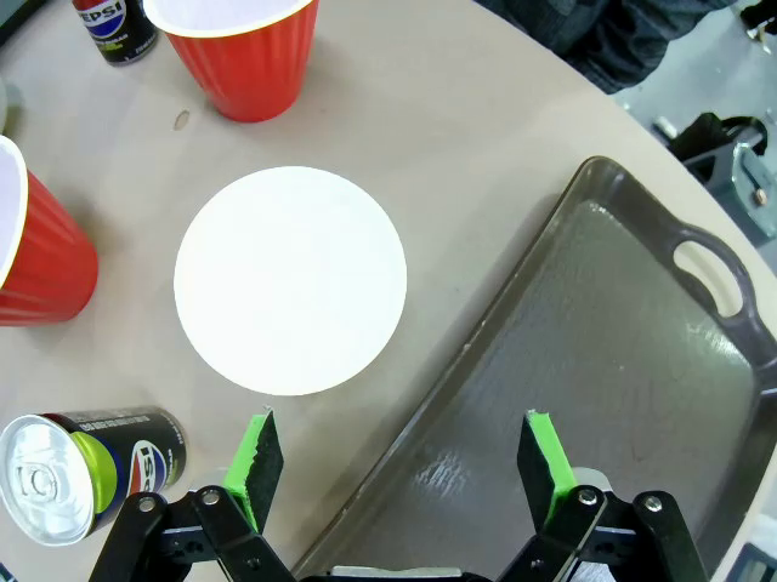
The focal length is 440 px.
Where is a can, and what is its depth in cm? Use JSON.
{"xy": [85, 467], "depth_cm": 12.0}
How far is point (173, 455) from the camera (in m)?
0.205
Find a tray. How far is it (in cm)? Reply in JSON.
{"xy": [631, 365], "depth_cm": 26.8}
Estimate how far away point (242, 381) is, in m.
0.191
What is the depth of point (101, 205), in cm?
24.1
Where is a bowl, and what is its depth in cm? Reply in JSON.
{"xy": [290, 280], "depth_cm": 20.4}
